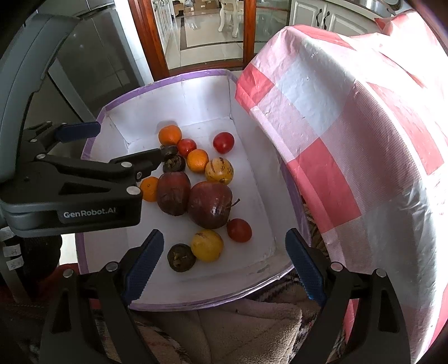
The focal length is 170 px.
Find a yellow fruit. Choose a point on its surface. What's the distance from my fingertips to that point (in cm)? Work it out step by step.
Where the fingertips would meet: pixel (226, 233), depth ~ 12.9 cm
Yellow fruit: pixel (207, 245), depth ~ 21.6 cm
Forward = object depth - fingertip depth = 21.6 - 12.9 = 8.7 cm
Right of the fingertips ~ -2.4 cm
Down from the fingertips ~ 4.2 cm
Distance = sqrt(forward**2 + right**2 + down**2) = sqrt(8.7**2 + (-2.4)**2 + 4.2**2) = 10.0 cm
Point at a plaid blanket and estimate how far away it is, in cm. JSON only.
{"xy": [252, 322], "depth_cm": 14.6}
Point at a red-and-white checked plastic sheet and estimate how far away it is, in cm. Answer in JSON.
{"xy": [350, 140], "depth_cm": 7.6}
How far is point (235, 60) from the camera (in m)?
1.219
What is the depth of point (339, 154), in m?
0.085
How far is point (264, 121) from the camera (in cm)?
12.9
